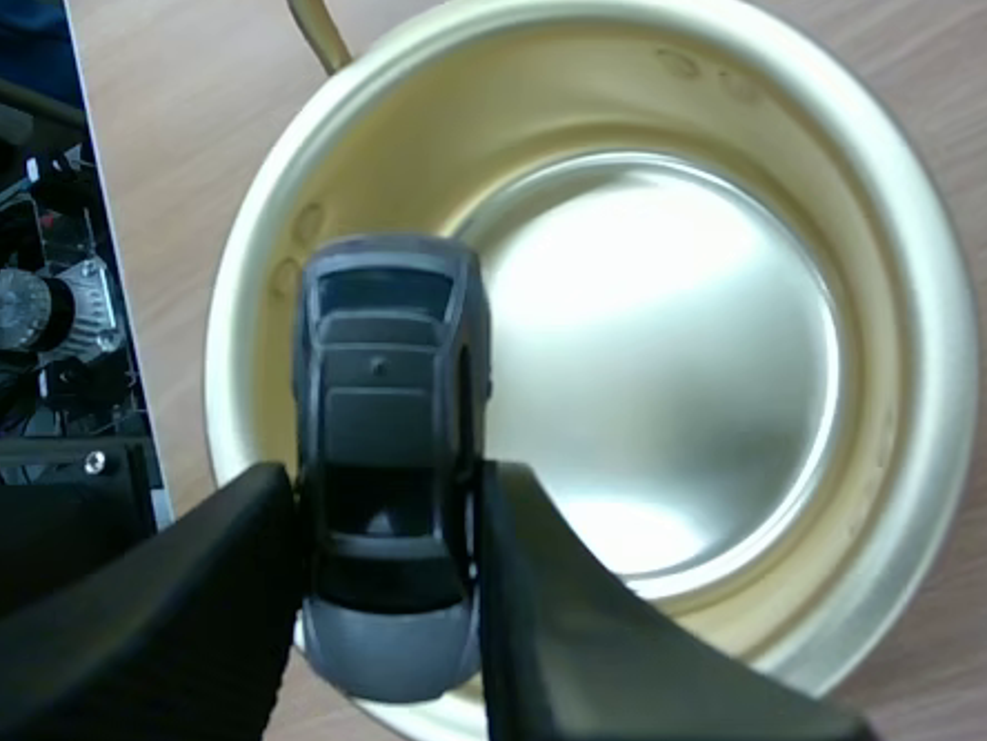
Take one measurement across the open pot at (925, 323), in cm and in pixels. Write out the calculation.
Real size: about 16.3 cm
Edge pixels: (267, 156), (977, 408)
Size in the image = sqrt((977 - 267)^2 + (408 - 156)^2) = 753 px
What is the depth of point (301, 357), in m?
0.107
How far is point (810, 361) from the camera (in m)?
0.218
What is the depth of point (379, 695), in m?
0.111
